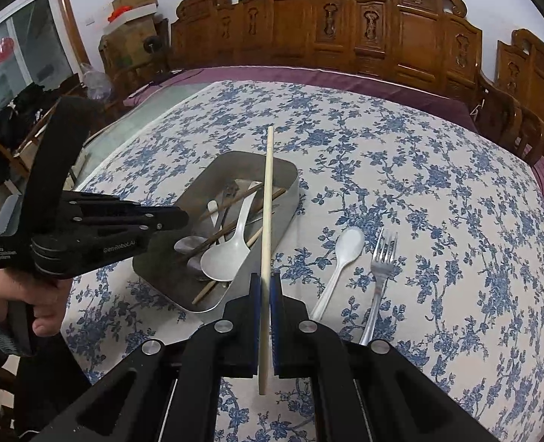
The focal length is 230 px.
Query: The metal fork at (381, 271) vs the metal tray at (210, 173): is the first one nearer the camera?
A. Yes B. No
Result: A
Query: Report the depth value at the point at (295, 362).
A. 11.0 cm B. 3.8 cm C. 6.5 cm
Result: C
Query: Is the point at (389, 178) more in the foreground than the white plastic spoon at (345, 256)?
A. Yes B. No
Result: B
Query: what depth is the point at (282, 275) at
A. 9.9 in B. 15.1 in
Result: A
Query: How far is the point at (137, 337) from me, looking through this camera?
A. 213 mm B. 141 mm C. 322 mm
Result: A
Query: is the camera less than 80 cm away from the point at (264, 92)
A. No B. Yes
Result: B
